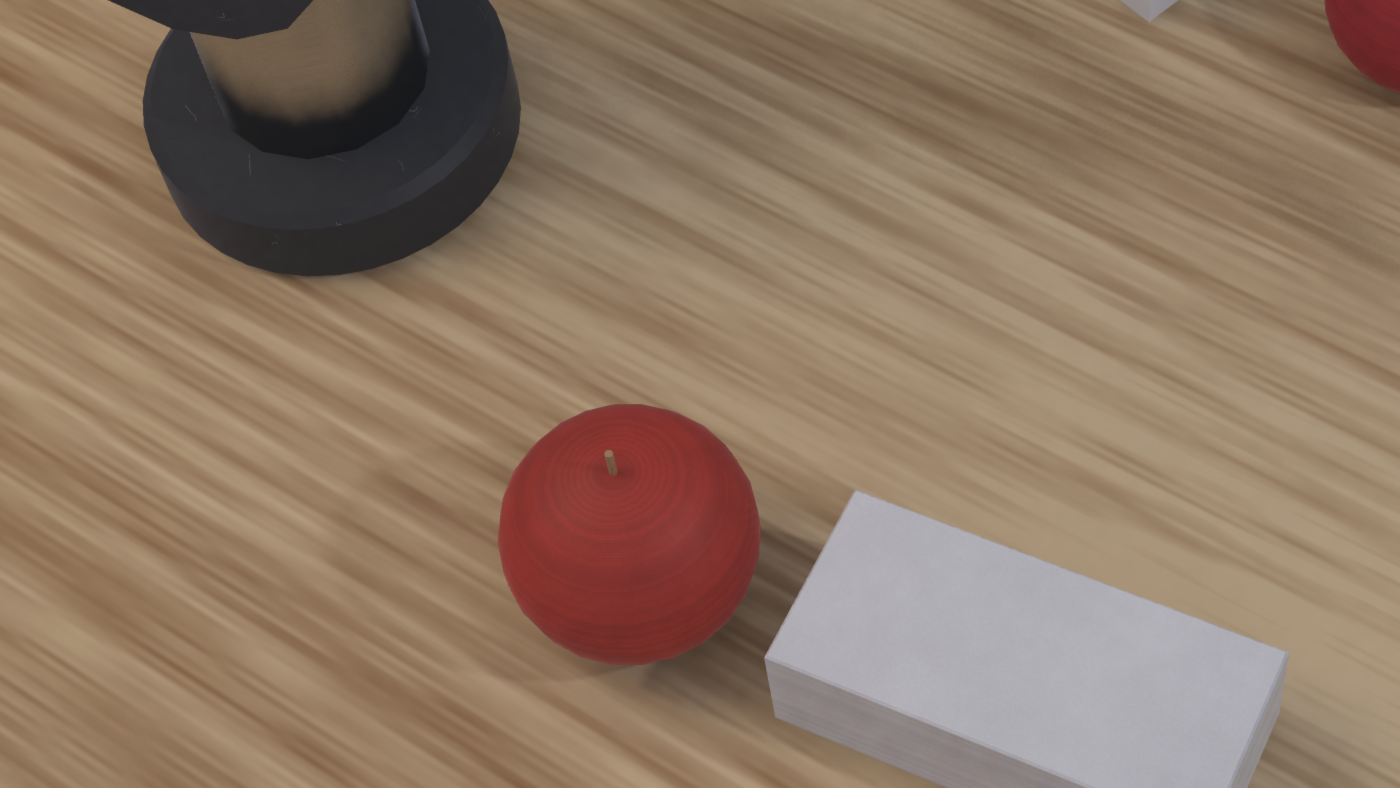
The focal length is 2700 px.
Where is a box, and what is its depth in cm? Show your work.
Location: (1012, 666)
Endpoints: (796, 599), (1253, 771)
Apparent span = sqrt((1253 - 796)^2 + (771 - 599)^2) = 488 px
Actual span ≈ 14.0 cm
Distance from the camera = focal length * actual span / apparent span = 2700 * 14.0 / 488 = 77.5 cm
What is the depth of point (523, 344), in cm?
90.6
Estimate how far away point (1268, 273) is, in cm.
89.0
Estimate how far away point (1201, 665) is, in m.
0.77
